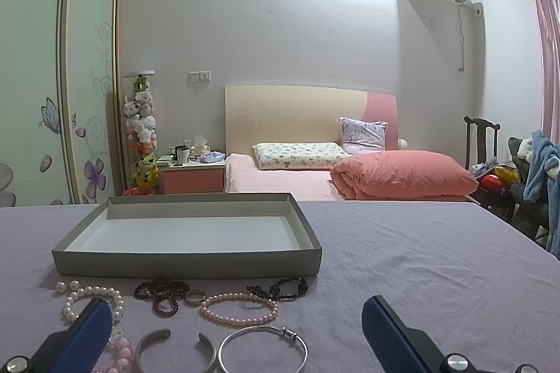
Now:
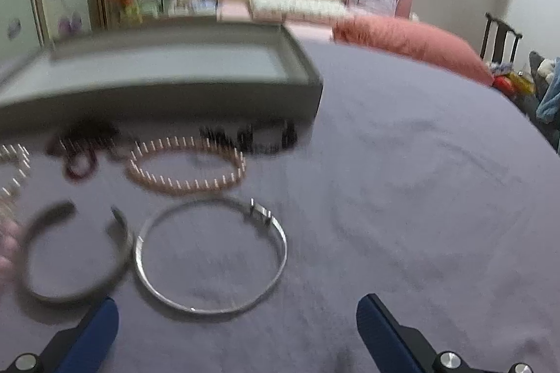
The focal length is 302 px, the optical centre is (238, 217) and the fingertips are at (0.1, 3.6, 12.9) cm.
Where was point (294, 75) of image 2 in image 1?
[303, 241]
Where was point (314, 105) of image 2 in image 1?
[317, 263]
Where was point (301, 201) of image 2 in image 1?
[313, 325]
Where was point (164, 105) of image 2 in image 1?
[218, 270]
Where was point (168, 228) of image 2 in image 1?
[234, 345]
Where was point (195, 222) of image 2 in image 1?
[250, 341]
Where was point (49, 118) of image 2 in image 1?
[127, 268]
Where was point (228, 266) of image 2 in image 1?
[273, 363]
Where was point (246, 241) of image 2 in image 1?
[282, 349]
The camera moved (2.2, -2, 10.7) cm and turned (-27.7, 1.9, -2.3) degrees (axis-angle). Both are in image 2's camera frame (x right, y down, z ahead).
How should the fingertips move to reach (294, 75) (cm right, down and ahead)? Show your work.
Match in image 1: (303, 241)
Lens distortion: too large to triangulate
Depth by eye ~ 25.7 cm
Right of the camera ~ 5.3 cm
Down from the camera ~ -13.3 cm
From the fingertips = (right, down, depth) - fingertips = (5.3, -13.3, 25.7) - (0.1, 3.6, 12.9) = (5.2, -16.9, 12.8) cm
Between the fingers? no
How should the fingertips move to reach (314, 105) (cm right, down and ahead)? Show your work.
Match in image 1: (317, 263)
Lens distortion: too large to triangulate
Depth by eye ~ 20.6 cm
Right of the camera ~ 5.6 cm
Down from the camera ~ -8.2 cm
From the fingertips = (right, down, depth) - fingertips = (5.6, -8.2, 20.6) - (0.1, 3.6, 12.9) = (5.5, -11.8, 7.7) cm
Between the fingers? no
